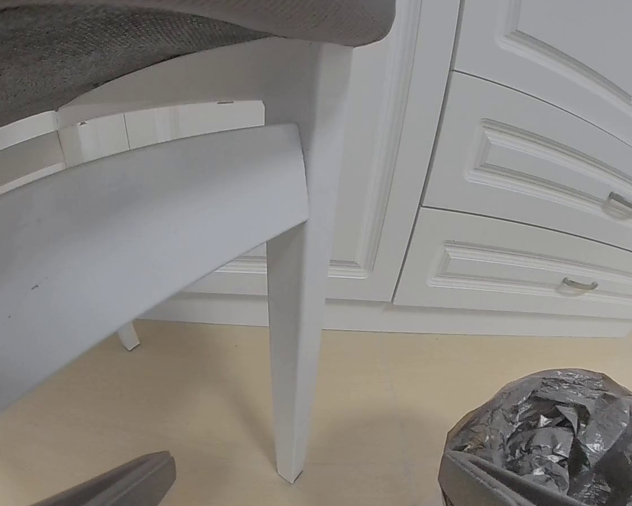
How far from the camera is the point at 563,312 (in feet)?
1.728

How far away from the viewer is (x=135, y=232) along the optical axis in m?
0.064

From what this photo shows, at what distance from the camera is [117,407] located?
361mm

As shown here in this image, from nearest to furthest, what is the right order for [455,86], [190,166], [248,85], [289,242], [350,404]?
[190,166]
[248,85]
[289,242]
[455,86]
[350,404]

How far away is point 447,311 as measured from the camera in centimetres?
53.0

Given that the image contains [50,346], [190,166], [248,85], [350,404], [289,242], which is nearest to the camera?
[50,346]

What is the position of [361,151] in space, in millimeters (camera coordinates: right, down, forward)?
(58, -131, 376)

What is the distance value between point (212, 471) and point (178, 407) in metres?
0.119

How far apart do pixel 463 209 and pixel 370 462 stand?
0.388 metres

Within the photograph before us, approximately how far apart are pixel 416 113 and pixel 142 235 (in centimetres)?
37.1

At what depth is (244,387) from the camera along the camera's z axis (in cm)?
42.4

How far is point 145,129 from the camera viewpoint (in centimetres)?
34.7

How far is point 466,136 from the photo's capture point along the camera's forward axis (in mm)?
362

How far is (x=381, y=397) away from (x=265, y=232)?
420 millimetres

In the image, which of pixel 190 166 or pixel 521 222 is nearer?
pixel 190 166

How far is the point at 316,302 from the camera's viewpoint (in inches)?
6.46

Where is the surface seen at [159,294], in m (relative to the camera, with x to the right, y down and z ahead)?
(-0.041, 0.010, 0.071)

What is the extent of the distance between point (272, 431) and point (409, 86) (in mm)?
488

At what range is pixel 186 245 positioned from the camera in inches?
3.04

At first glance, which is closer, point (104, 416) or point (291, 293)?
point (291, 293)

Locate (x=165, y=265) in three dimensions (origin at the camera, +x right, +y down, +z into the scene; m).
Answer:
(-0.039, 0.002, 0.073)

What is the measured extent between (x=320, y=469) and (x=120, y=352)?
0.409m

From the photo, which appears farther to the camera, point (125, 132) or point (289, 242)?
point (125, 132)
